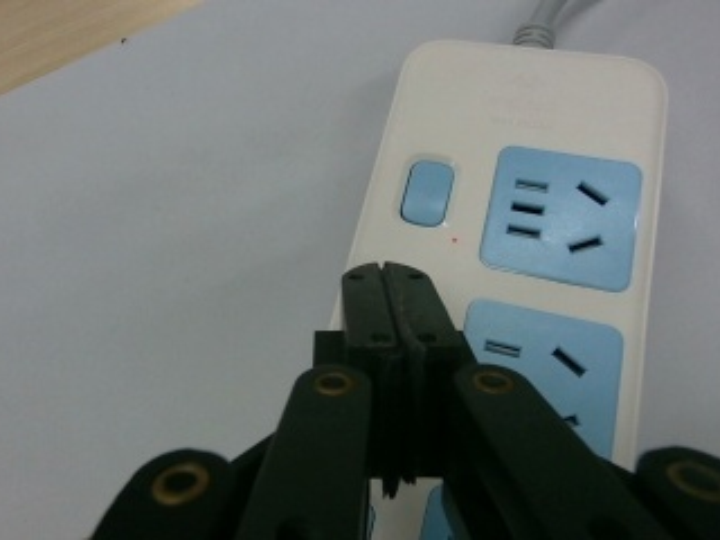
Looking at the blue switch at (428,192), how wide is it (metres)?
Close to 0.012 meters.

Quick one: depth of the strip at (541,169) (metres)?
Approximately 0.122 meters.

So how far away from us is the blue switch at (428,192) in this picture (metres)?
About 0.126 meters.

